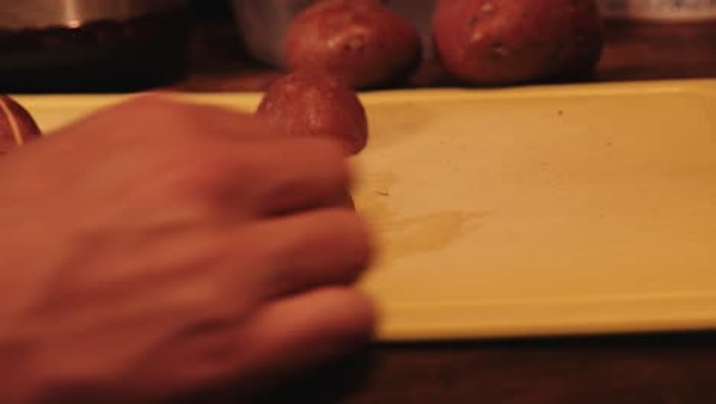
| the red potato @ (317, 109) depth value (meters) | 0.80 |
